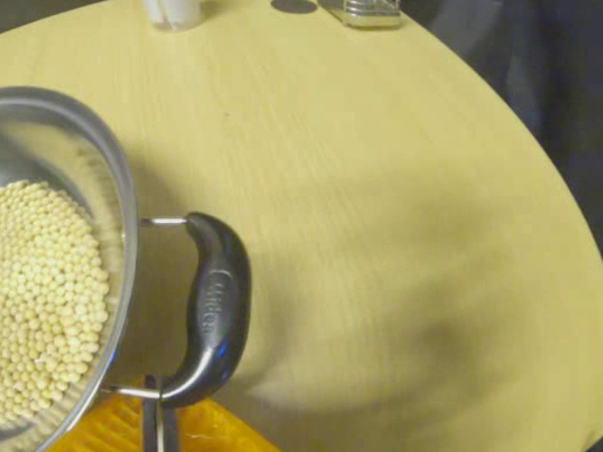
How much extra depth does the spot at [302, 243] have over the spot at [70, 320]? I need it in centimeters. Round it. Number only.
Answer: 5
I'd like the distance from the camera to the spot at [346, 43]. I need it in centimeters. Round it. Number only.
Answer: 35
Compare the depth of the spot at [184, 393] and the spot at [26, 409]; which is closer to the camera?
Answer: spot at [184, 393]
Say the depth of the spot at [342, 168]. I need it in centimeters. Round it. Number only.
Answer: 26
